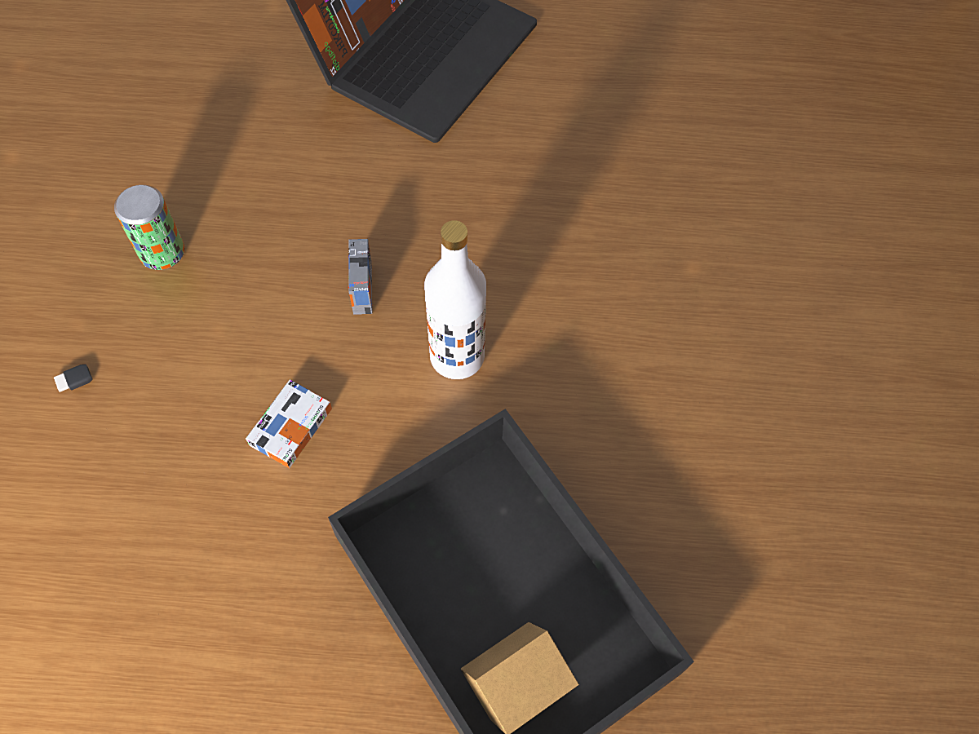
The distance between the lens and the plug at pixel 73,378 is 1.4 m.
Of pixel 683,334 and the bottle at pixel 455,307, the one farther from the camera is pixel 683,334.
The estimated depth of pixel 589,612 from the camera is 1.3 m.
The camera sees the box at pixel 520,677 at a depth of 1.1 m.
